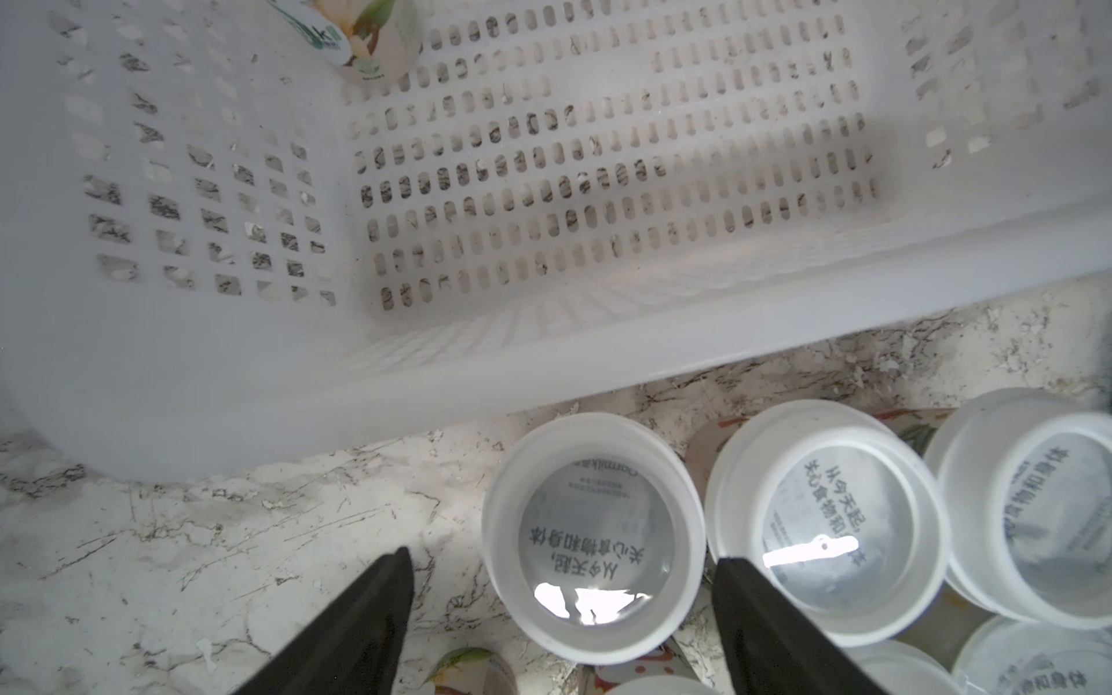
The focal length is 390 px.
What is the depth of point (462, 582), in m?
0.192
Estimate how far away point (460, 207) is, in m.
0.190
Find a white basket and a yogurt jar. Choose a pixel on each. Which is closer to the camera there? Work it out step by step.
White basket: at (635, 191), depth ≈ 19.3 cm
Yogurt jar: at (592, 515), depth ≈ 12.5 cm
Depths: 12.5 < 19.3
Closer: yogurt jar
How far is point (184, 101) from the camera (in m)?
0.129
